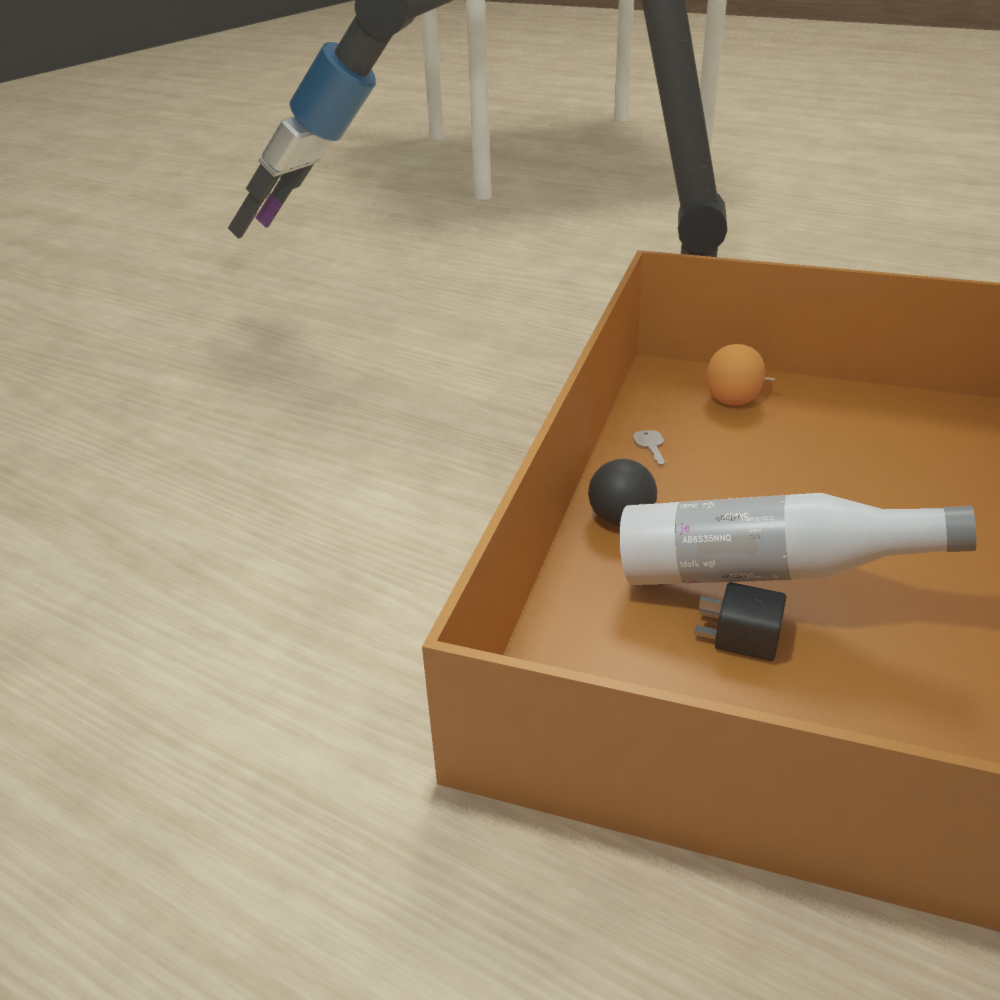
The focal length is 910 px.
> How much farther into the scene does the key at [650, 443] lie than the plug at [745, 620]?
about 23.9 centimeters
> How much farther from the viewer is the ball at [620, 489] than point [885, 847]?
about 25.7 centimeters
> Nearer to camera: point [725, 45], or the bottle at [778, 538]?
the bottle at [778, 538]
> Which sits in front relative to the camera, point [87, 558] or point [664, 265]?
point [87, 558]
